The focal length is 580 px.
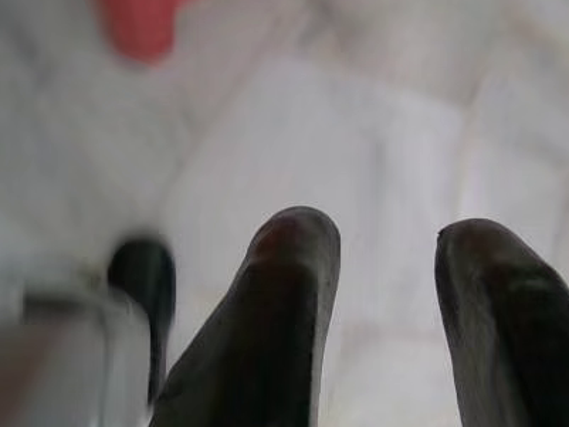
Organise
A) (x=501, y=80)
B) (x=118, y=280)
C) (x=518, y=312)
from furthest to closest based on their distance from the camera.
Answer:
(x=501, y=80)
(x=118, y=280)
(x=518, y=312)

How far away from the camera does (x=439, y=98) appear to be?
2.263ft

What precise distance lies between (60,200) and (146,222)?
9.2 centimetres

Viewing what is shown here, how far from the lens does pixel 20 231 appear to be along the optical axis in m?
0.64

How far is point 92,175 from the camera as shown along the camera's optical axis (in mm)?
643

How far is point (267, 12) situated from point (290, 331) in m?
0.65

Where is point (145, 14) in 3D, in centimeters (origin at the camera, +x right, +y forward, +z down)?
(-12.6, 53.5, -18.2)

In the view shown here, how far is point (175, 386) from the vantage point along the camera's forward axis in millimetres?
66

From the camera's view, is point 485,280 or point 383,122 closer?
point 485,280

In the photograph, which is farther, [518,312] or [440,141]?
[440,141]

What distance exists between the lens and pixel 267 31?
26.21 inches

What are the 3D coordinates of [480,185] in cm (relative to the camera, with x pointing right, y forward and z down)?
(24.3, 69.7, -3.5)

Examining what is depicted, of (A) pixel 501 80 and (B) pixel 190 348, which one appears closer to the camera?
(B) pixel 190 348

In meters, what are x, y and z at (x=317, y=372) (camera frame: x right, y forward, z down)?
(0.004, 0.070, 0.019)

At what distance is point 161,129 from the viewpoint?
0.65m

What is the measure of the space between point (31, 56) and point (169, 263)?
26.5 centimetres

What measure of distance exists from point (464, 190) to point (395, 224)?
10.0 centimetres

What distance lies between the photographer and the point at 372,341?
2.223ft

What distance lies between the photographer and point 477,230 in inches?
3.55

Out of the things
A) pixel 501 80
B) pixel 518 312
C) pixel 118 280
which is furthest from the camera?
pixel 501 80

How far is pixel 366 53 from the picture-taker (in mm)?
679

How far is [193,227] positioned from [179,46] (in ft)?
0.67

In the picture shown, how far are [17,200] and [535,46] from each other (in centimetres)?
65.0
